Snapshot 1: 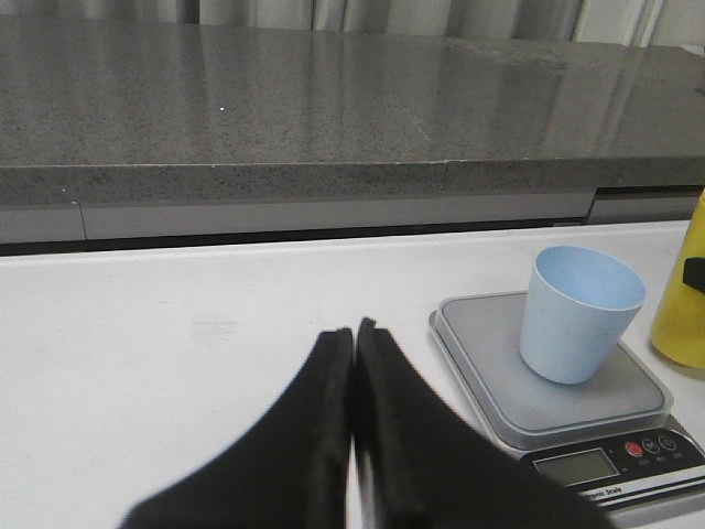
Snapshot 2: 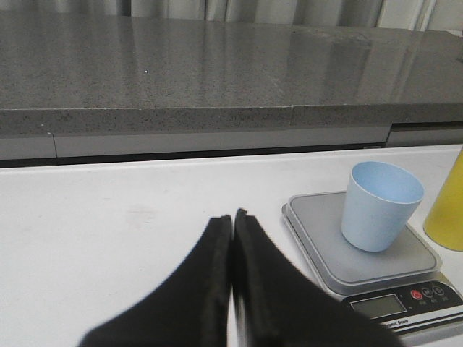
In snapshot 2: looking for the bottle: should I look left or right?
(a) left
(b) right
b
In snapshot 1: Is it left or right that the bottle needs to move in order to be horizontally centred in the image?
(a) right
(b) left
b
